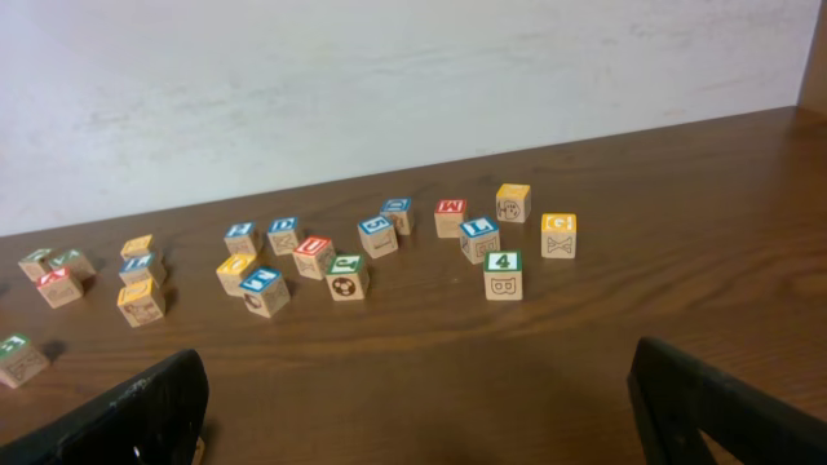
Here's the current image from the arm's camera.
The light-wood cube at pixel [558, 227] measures 29 mm across.
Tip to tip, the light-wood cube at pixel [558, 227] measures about 40 mm.
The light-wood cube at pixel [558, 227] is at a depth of 375 mm.
